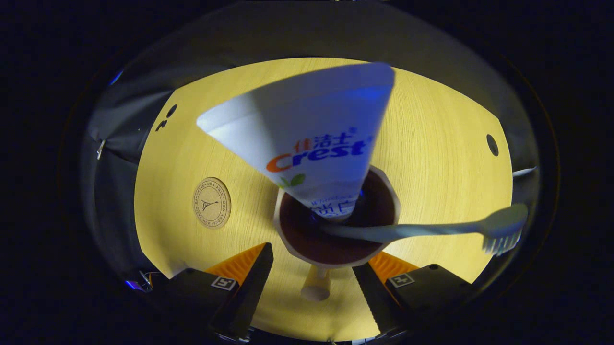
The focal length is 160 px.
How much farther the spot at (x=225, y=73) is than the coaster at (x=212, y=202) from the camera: 6.7 centimetres.
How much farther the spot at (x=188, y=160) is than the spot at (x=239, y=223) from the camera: 3.9 centimetres.
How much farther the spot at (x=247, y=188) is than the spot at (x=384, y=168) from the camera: 2.7 centimetres.
